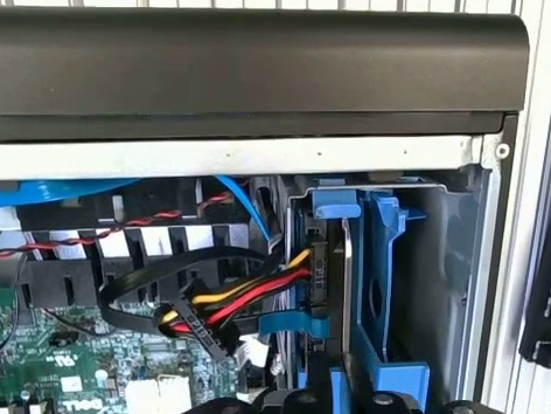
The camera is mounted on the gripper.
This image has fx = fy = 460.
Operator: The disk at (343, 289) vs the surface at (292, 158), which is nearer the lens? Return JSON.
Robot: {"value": "surface at (292, 158)"}
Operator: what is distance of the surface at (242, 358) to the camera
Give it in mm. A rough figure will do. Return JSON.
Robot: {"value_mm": 259}
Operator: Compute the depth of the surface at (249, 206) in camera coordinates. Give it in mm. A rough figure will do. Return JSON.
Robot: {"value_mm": 206}
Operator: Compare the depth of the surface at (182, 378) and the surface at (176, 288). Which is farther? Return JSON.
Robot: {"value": "surface at (182, 378)"}
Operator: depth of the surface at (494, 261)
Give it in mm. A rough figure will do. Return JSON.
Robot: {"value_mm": 159}
